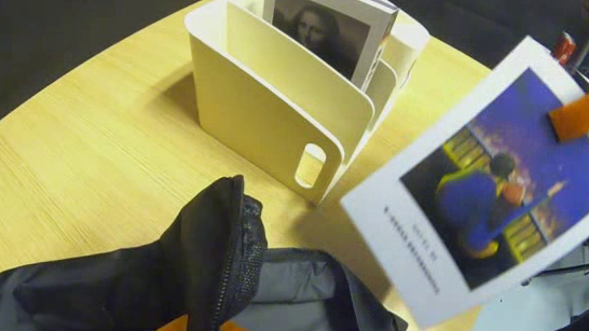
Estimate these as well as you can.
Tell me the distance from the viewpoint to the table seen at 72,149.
The table seen at 72,149 sits about 16.7 inches away.

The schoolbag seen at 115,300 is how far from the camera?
10.6 inches from the camera.

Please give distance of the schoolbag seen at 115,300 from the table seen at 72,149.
Somewhere around 11.1 inches.

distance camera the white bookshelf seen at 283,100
The depth is 13.6 inches.

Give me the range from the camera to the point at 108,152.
17.0 inches from the camera.

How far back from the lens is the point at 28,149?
Roughly 16.0 inches from the viewpoint.

